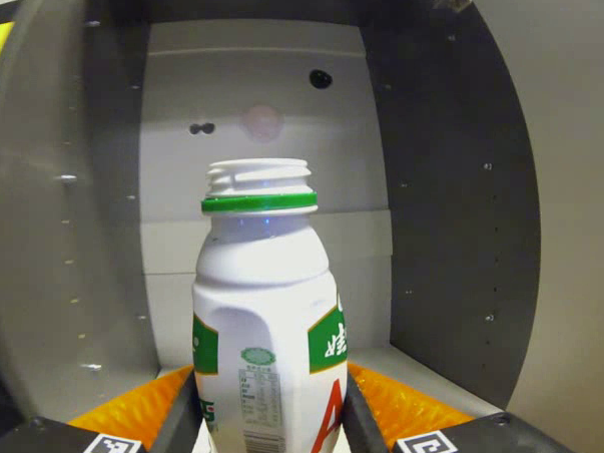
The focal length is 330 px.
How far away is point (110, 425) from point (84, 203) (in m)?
0.210

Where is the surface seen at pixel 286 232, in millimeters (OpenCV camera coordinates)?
(-4, 2, 96)

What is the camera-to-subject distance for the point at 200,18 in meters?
0.386

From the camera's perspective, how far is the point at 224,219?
0.316ft

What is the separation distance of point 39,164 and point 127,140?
0.197 m

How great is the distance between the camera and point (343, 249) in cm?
44.7

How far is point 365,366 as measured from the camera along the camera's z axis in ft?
1.312

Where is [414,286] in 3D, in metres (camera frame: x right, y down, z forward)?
(0.152, 0.091, 0.407)

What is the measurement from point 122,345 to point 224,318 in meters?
0.265

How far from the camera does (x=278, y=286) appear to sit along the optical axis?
3.54 inches

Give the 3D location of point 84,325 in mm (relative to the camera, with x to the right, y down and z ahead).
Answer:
(-168, 91, 198)

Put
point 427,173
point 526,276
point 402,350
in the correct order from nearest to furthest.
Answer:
point 526,276 < point 427,173 < point 402,350

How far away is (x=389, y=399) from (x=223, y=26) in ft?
1.782

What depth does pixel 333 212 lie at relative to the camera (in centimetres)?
44.3

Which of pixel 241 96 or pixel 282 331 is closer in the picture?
pixel 282 331

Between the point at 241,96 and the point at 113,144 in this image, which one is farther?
the point at 241,96

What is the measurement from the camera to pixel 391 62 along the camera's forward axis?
39.1 cm

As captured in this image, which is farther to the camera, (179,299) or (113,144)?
(179,299)

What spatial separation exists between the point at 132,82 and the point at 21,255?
30.7 centimetres

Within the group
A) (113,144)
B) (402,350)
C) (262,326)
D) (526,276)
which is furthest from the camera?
(402,350)

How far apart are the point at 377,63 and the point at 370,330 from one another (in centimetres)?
46.8

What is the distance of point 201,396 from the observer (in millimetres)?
100

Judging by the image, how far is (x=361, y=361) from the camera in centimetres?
41.7
